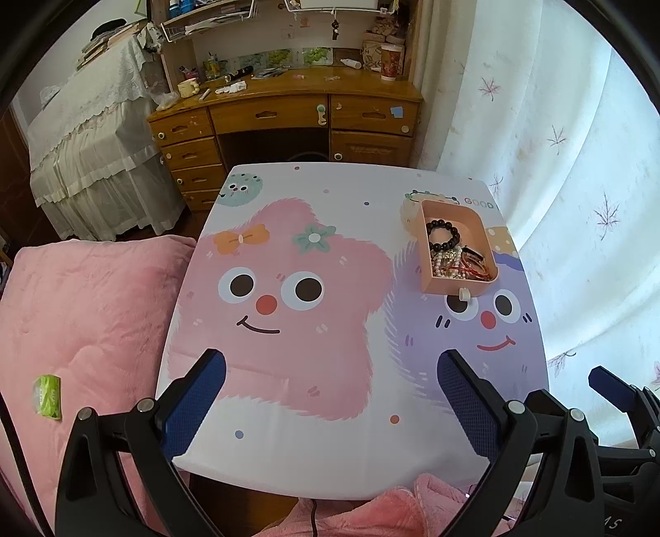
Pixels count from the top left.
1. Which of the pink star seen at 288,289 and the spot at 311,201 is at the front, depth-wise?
In the comparison between the pink star seen at 288,289 and the spot at 311,201, the closer to the camera is the pink star seen at 288,289.
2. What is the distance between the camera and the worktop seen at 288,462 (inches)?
The camera sees the worktop seen at 288,462 at a depth of 10.7 in.
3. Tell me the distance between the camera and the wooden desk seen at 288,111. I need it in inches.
The distance from the camera to the wooden desk seen at 288,111 comes out to 32.0 in.
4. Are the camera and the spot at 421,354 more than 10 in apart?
Yes
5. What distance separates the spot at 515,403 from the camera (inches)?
The camera is separated from the spot at 515,403 by 2.5 in.
